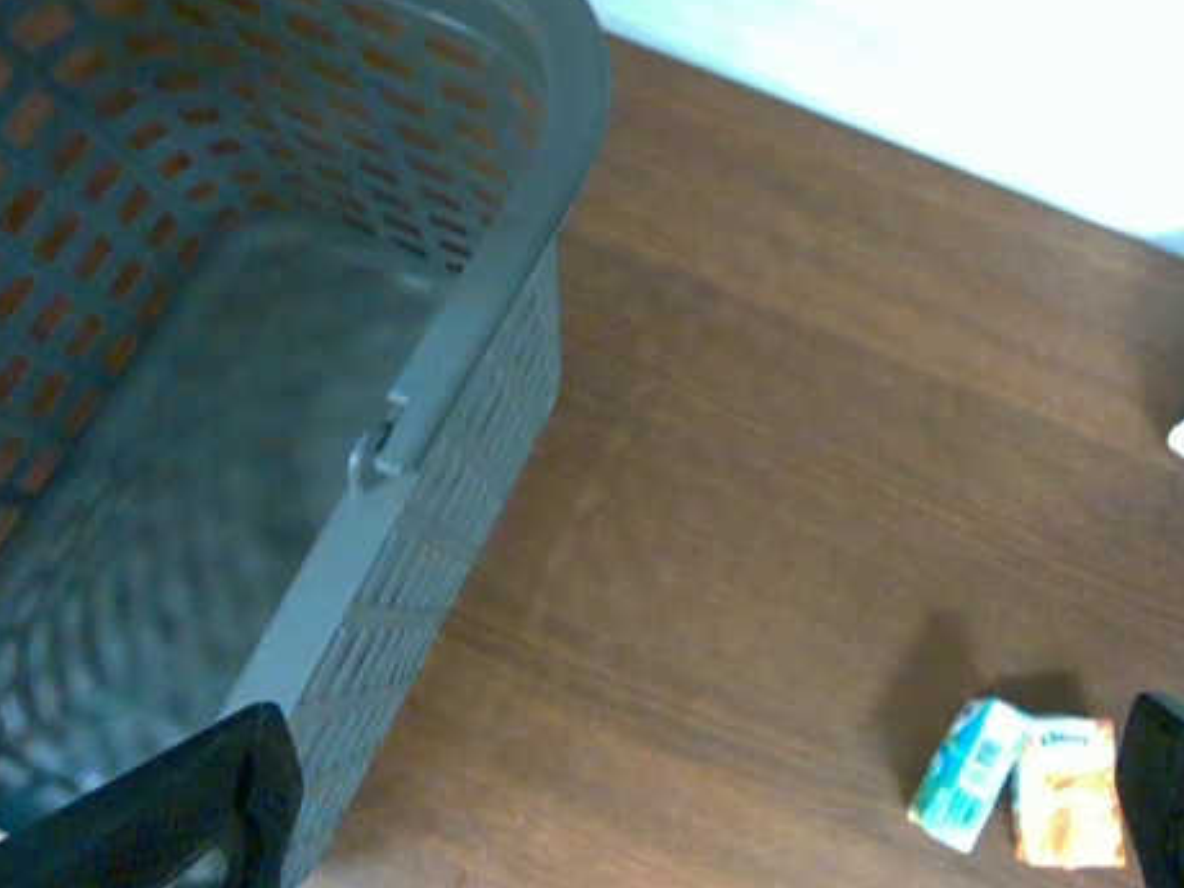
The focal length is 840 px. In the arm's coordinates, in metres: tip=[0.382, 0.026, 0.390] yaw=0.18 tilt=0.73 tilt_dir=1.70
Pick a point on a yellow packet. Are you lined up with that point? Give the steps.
Yellow packet: pixel (1069, 822)
Spot straight below the gripper: (678, 698)
Error right in the picture ≈ 0.213 m
Error up in the picture ≈ -0.064 m
Picture right, in the arm's axes = (cos(yaw), sin(yaw)) = (cos(0.18), sin(0.18)) = (0.984, 0.179)
Picture up, in the arm's axes = (-sin(yaw), cos(yaw)) = (-0.179, 0.984)
Move = error right × picture right + error up × picture up = 0.213 × (0.984, 0.179) + (-0.064) × (-0.179, 0.984) = (0.221, -0.025) m
Target = tip + move = (0.382, 0.026) + (0.221, -0.025) = (0.603, 0.001) m
Distance to move = √(0.221² + (-0.025)²) = 0.222 m
Lined up (within 0.02 m)? 0.222 ≥ 0.02, so no
